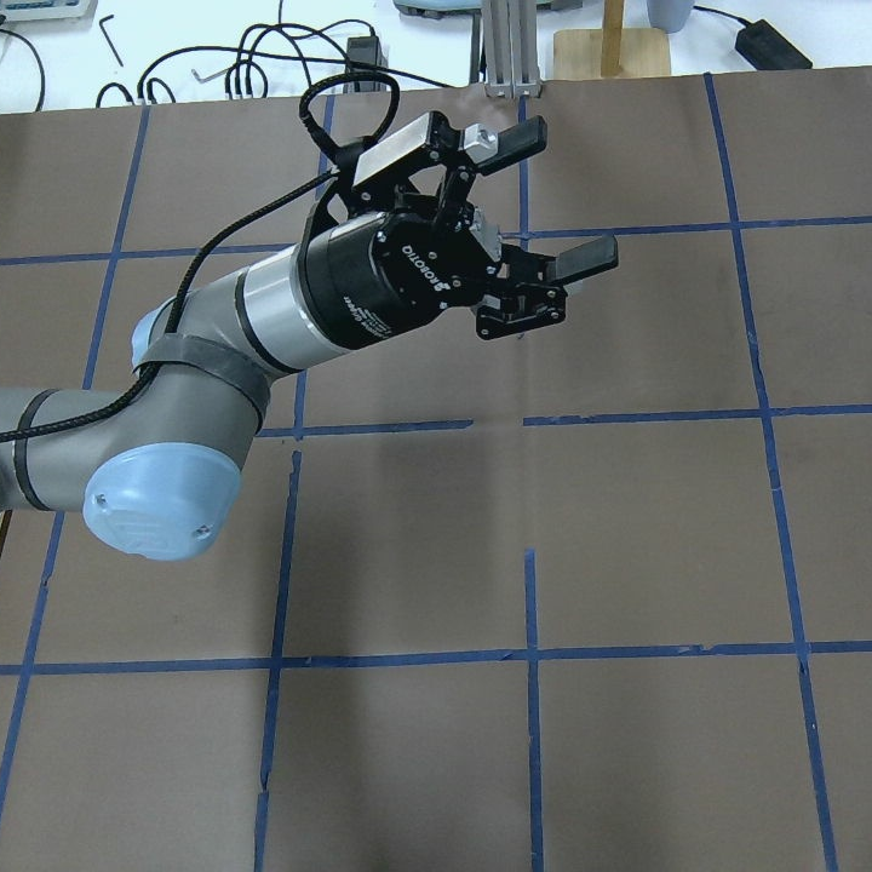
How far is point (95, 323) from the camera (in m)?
0.96
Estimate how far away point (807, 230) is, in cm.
96.2
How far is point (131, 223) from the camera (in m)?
1.03
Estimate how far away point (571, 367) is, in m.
0.91
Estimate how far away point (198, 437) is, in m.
0.49
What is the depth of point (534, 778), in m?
0.74
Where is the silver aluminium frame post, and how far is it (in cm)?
(511, 27), 97.0 cm
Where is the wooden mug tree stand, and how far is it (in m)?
(614, 50), 1.148 m
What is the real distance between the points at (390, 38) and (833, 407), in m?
0.83
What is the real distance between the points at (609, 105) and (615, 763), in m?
0.76
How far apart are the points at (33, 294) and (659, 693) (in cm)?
83.0
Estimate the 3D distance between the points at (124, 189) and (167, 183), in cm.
5.5
